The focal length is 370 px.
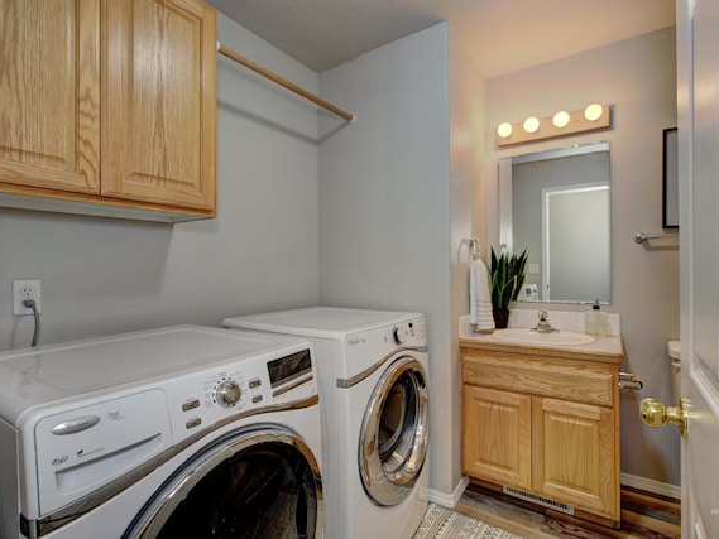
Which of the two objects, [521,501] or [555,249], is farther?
[555,249]

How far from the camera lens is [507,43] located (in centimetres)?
207

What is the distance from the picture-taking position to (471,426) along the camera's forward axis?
193 cm

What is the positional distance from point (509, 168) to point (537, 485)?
1838 mm

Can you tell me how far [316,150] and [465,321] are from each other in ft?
4.71

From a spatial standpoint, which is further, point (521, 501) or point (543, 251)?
point (543, 251)

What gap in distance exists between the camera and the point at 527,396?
1.77 metres

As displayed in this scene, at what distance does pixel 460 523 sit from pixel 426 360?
796 mm

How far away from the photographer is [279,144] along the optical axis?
85.1 inches

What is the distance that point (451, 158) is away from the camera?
1927mm

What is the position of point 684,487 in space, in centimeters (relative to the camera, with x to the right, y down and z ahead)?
(69, 46, 76)

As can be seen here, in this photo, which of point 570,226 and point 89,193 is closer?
point 89,193

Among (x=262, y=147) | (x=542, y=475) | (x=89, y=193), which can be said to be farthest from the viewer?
(x=262, y=147)

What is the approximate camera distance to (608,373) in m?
1.59

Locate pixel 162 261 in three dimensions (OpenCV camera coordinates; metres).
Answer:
(-0.86, -0.03, 1.62)

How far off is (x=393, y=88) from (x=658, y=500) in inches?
104

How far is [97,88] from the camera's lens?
1071 millimetres

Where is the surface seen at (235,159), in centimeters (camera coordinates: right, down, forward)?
(-64, -57, 192)

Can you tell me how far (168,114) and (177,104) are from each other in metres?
0.05

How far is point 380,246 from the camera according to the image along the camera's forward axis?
2.14 metres

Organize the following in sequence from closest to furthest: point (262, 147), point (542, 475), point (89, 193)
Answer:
point (89, 193) < point (542, 475) < point (262, 147)

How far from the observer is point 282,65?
2201mm

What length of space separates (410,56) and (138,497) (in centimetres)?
220
